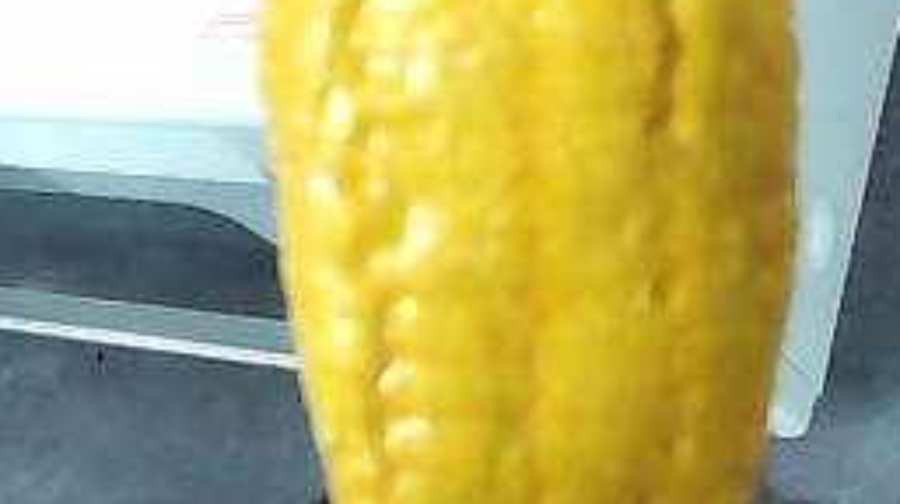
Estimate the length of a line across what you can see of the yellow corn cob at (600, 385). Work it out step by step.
Actual size ~ 3.2 cm
Endpoints: (312, 412), (772, 370)
Size in the image = sqrt((772 - 312)**2 + (412 - 370)**2) = 462 px
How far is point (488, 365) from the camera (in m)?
0.10
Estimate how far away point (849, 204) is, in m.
0.41
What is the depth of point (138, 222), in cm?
55.3
